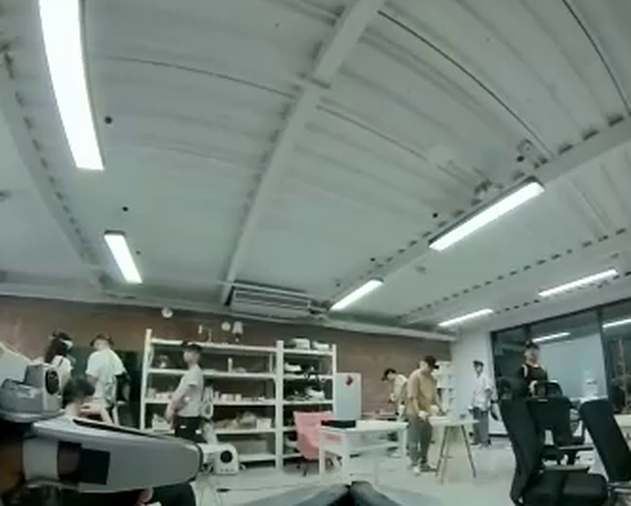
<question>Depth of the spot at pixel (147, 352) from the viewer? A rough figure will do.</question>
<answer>Estimated at 3.5 meters.</answer>
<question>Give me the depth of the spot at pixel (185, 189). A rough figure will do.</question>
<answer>Close to 2.7 meters.</answer>
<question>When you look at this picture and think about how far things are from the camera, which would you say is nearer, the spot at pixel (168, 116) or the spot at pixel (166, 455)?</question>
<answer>The spot at pixel (166, 455) is closest.</answer>
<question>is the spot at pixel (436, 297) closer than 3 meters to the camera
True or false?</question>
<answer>false</answer>
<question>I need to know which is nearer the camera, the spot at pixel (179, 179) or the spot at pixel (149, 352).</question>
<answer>The closer one is the spot at pixel (179, 179).</answer>
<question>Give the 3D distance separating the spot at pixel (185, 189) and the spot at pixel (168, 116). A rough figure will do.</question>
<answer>Estimated: 0.8 meters.</answer>
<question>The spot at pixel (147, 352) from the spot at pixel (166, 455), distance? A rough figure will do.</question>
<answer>~4.2 meters</answer>
